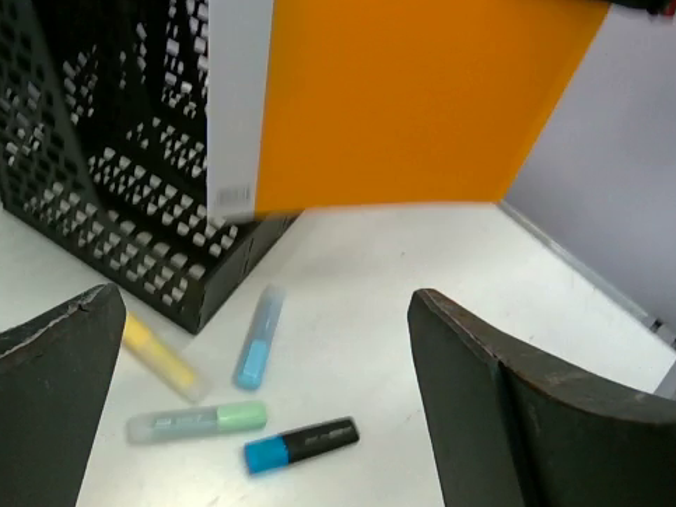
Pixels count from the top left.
From where this photo was taken, how far away is the surface at (135, 478)? Tell me briefly.
The surface at (135, 478) sits about 43.5 centimeters away.
From this vantage point, how far off is the surface at (227, 392)? Tell me briefly.
The surface at (227, 392) sits about 50.5 centimeters away.
Pick the nearer of the surface at (273, 4) and the surface at (482, 404). Tell me briefly.
Pretty sure it's the surface at (482, 404).
Taking 100 centimeters as the threshold, is the surface at (170, 27) beyond it from the camera?
No.
depth of the surface at (609, 41)
Tell me briefly.
About 68.0 centimeters from the camera.
